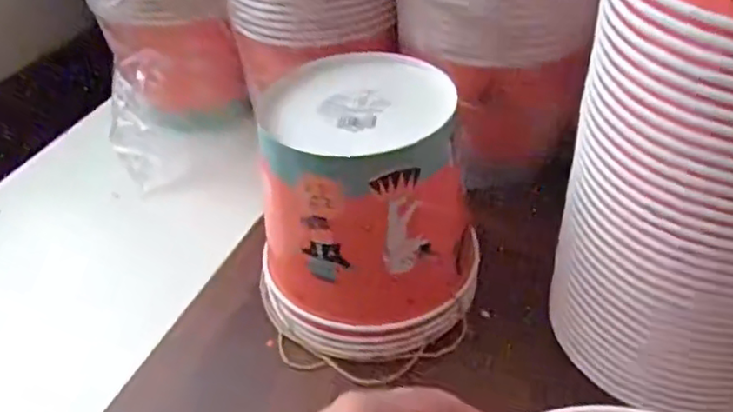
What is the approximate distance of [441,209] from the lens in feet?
1.35

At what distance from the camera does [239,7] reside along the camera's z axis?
567mm

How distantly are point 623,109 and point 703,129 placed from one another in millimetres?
42

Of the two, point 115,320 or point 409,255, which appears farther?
point 115,320

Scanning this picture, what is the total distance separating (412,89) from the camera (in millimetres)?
440

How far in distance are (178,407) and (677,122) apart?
36.5 centimetres

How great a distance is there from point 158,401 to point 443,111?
27.4cm

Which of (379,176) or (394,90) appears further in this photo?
(394,90)

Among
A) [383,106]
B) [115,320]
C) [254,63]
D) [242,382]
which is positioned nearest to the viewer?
[383,106]

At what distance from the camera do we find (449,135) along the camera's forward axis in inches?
15.65

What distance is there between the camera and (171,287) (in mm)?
717

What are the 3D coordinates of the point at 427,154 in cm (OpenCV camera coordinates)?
(3.6, -3.1, 38.7)

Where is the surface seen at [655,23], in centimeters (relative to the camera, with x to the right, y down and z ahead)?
(15.0, -9.5, 33.6)

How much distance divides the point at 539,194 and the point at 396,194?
17.7 centimetres

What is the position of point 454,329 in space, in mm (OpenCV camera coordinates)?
(63, 89, 467)

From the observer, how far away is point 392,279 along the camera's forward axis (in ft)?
1.37

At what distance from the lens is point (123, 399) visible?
0.44 m

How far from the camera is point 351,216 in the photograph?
0.39m

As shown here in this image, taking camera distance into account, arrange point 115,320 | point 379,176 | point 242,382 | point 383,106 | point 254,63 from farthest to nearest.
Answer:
point 115,320
point 254,63
point 242,382
point 383,106
point 379,176

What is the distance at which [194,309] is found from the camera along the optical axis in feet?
1.64

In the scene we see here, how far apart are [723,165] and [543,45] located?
7.36 inches

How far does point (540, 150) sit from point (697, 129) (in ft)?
0.56

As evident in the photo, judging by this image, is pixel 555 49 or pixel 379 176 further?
pixel 555 49
